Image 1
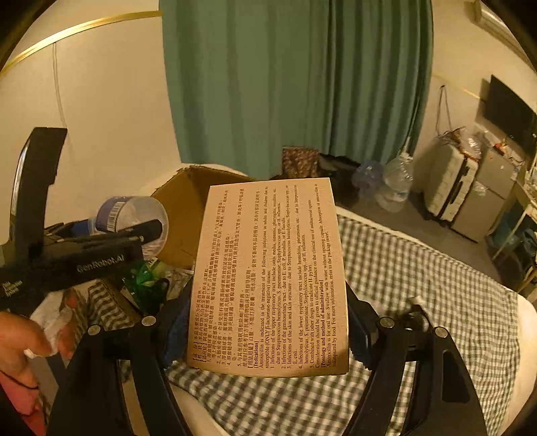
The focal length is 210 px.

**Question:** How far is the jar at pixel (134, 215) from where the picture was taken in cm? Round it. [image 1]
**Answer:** About 15 centimetres.

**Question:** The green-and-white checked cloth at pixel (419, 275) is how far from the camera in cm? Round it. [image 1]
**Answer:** About 33 centimetres.

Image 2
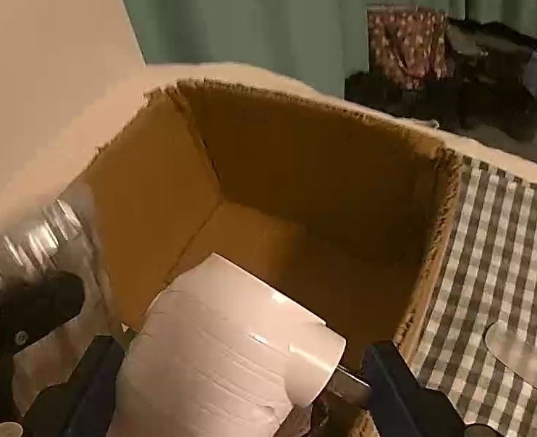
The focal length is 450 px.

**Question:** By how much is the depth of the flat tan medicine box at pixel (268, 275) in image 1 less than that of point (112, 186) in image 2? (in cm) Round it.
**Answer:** 20 centimetres.

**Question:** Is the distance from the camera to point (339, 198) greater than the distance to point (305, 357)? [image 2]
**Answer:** Yes.

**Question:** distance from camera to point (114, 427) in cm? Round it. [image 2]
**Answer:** About 10 centimetres.

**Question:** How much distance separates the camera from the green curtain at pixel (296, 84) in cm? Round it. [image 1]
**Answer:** About 113 centimetres.

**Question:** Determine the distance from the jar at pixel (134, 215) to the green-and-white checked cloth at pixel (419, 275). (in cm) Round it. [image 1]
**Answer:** About 47 centimetres.

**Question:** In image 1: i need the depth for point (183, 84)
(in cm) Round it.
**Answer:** About 58 centimetres.

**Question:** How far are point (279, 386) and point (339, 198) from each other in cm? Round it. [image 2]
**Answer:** About 24 centimetres.

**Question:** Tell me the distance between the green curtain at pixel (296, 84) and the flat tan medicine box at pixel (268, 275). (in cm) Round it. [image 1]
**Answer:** About 142 centimetres.

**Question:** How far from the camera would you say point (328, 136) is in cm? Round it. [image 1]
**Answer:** About 175 centimetres.

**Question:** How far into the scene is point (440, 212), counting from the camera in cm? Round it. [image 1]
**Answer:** About 118 centimetres.

